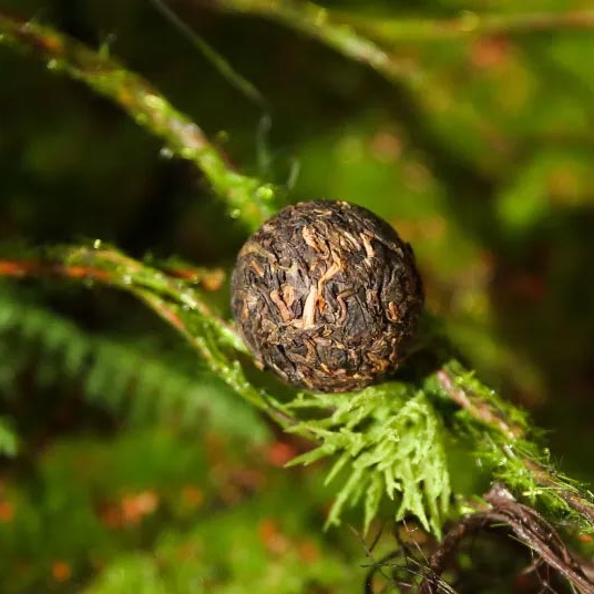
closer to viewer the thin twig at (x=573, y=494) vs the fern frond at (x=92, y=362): the thin twig
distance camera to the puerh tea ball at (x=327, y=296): 5.5 in
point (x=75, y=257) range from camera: 6.4 in
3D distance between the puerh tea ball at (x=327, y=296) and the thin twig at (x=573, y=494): 1.5 in
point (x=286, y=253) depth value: 5.6 in
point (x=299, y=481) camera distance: 8.0 in
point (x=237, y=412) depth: 7.9 in
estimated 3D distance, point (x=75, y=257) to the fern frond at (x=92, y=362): 2.0 in
